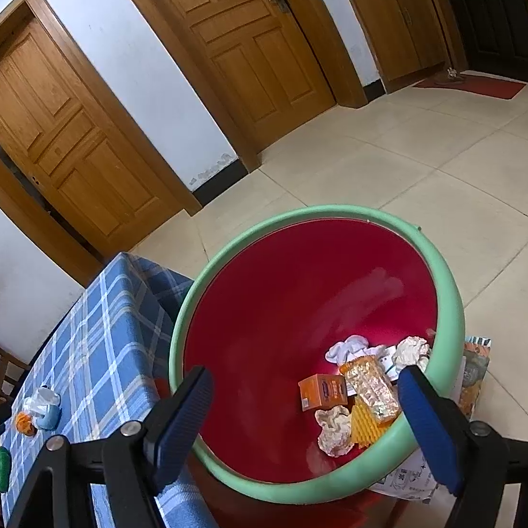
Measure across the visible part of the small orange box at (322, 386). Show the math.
True size ≈ 4.8 cm
Endpoints: (320, 374), (326, 410)
Apparent size = √((326 - 320)² + (410 - 374)²) = 36 px
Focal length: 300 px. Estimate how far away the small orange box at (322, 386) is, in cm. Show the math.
Depth = focal length × true size / apparent size = 300 × 4.8 / 36 = 40.0 cm
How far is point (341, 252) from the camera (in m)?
0.288
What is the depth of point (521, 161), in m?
0.871
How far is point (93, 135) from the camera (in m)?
1.272
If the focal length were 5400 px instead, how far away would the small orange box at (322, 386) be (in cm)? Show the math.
Depth = focal length × true size / apparent size = 5400 × 4.8 / 36 = 720.0 cm
